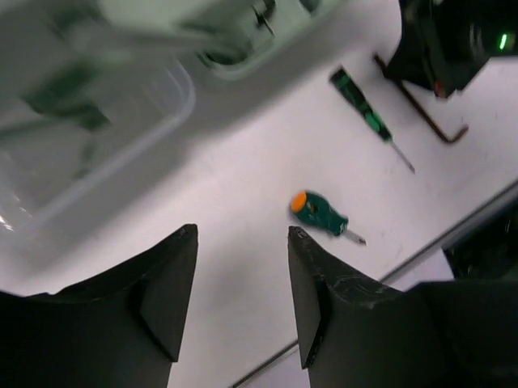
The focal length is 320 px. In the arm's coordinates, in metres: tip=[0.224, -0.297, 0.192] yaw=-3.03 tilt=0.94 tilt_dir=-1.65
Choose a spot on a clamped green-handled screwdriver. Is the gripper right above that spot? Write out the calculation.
Clamped green-handled screwdriver: at (342, 81)
Spot straight below the gripper: (204, 218)
Gap right in the picture: about 0.140 m
Gap up in the picture: about 0.144 m
Picture right, in the arm's axes = (cos(yaw), sin(yaw)) = (cos(-3.03), sin(-3.03)) = (-0.994, -0.111)
Picture up, in the arm's axes = (-sin(yaw), cos(yaw)) = (0.111, -0.994)
Move = gap right * picture right + gap up * picture up = 0.140 * (-0.994, -0.111) + 0.144 * (0.111, -0.994) = (-0.123, -0.159) m
Target = tip + move = (0.224, -0.297) + (-0.123, -0.159) = (0.101, -0.456) m
Length of the move = sqrt((-0.123)^2 + (-0.159)^2) = 0.201 m
Lined up (within 0.02 m)? 0.201 >= 0.02, so no
